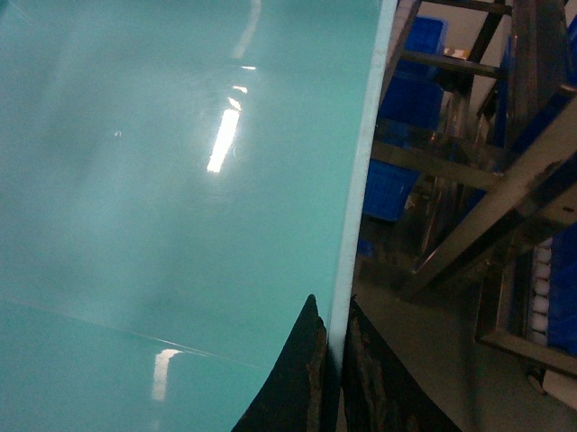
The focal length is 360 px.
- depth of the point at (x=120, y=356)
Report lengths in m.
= 0.192
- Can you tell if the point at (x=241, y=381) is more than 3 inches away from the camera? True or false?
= True
